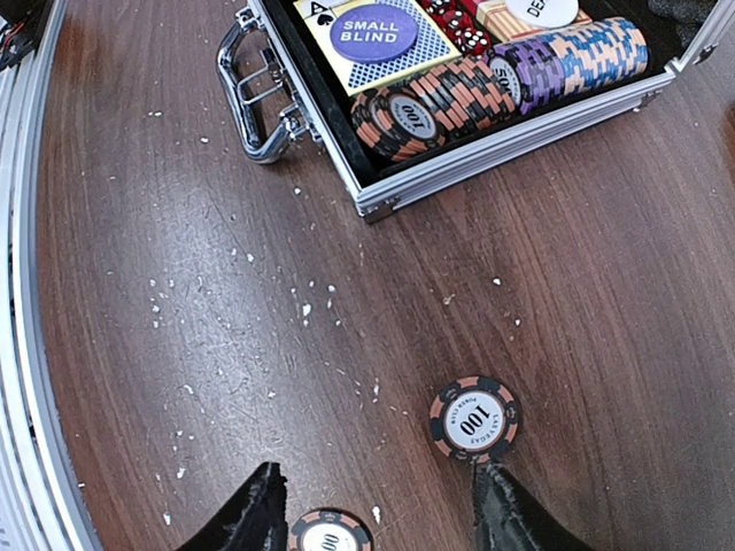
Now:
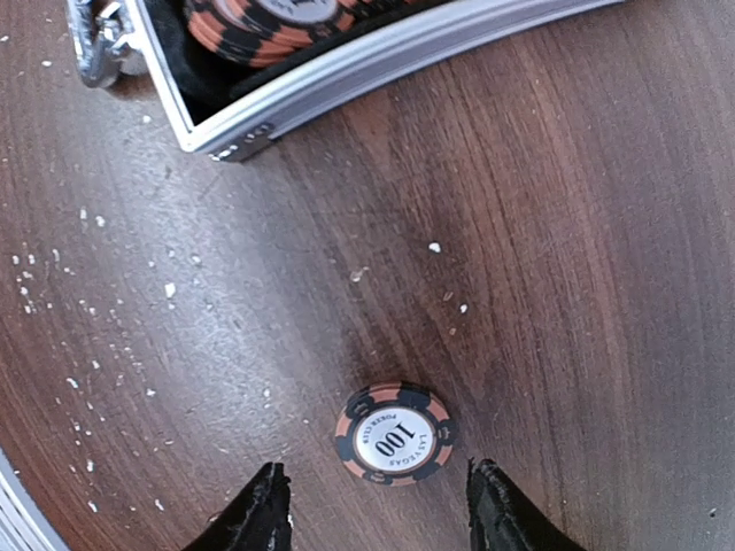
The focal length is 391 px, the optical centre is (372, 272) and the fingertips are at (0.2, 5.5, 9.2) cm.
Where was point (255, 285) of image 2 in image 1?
[375, 306]
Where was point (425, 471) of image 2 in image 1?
[498, 448]
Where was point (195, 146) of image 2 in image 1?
[360, 200]
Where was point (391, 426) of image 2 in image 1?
[472, 407]
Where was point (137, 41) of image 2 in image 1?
[319, 133]
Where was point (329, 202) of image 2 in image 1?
[428, 252]
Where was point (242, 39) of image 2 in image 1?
[390, 142]
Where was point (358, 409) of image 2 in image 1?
[449, 393]
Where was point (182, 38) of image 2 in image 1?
[354, 136]
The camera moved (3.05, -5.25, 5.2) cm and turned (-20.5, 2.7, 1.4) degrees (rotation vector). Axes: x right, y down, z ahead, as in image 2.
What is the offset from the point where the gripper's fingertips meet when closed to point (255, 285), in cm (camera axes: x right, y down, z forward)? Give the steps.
Same point in image 1: (375, 306)
Lens distortion: small
With the camera's turn undone = (375, 306) rotated by (20.5, -2.7, -1.4) degrees = (355, 163)
Shift in y = 163 - 285 = -122 px
Pixels from centre = 163 - 272 = -109 px
Depth = (focal length × move down - pixels from centre × move ahead) / shift = (391 × (-5.25) - (-109) × 5.2) / (-122) = (-2052.75 - (-566.8)) / (-122) = -1485.95 / (-122) = 12.2 cm
Right of the camera ≈ -3.8 cm
Down from the camera ≈ 0.4 cm
From the fingertips = (right, down, depth) - fingertips = (-3.8, 0.4, 12.2) - (0.2, 5.5, 9.2) = (-4.0, -5.1, 3.0) cm
Would the fingertips close on that exact spot? no
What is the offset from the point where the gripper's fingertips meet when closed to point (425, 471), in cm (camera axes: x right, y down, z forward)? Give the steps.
Same point in image 1: (498, 448)
Lens distortion: large, but it mostly cancels out here
With the camera's turn undone = (498, 448) rotated by (20.5, -2.7, -1.4) degrees = (470, 294)
Shift in y = 294 - 471 = -177 px
Pixels from centre = 294 - 272 = 22 px
Depth = (focal length × move down - pixels from centre × move ahead) / shift = (391 × (-5.25) - 22 × 5.2) / (-177) = (-2052.75 - 114.4) / (-177) = -2167.15 / (-177) = 12.2 cm
Right of the camera ≈ 1.8 cm
Down from the camera ≈ 6.8 cm
From the fingertips = (right, down, depth) - fingertips = (1.8, 6.8, 12.2) - (0.2, 5.5, 9.2) = (1.6, 1.3, 3.0) cm
Would the fingertips close on that exact spot? no
